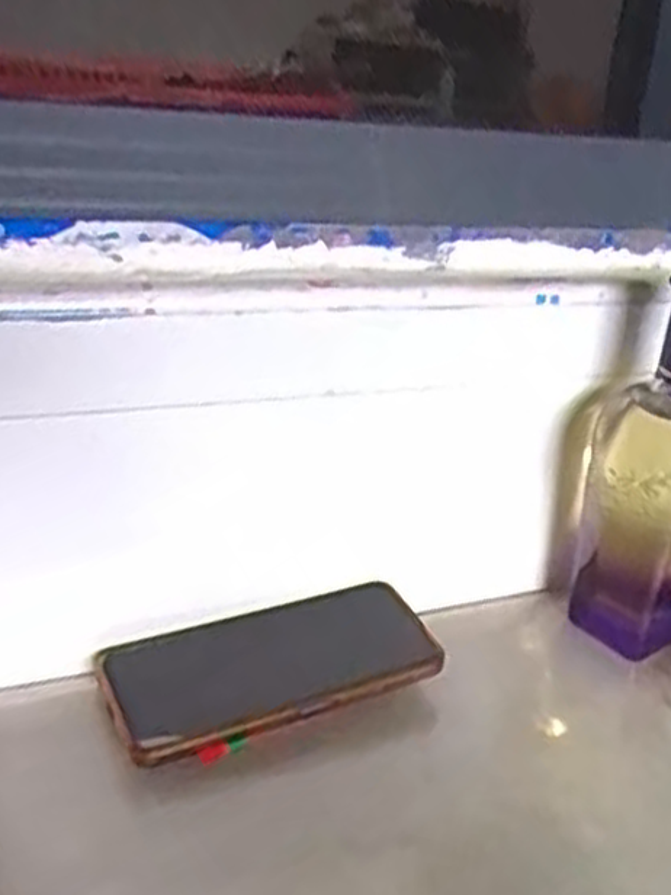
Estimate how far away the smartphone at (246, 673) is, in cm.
53.9
